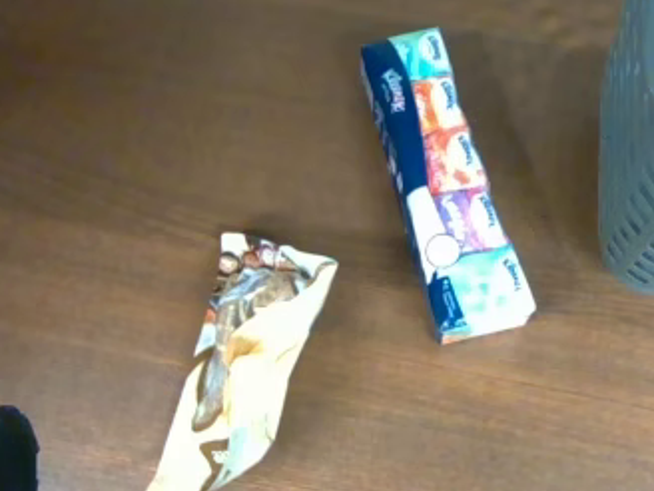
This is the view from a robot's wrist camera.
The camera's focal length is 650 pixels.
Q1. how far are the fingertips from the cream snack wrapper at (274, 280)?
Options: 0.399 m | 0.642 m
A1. 0.399 m

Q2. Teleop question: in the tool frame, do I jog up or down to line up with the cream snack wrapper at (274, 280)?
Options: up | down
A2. down

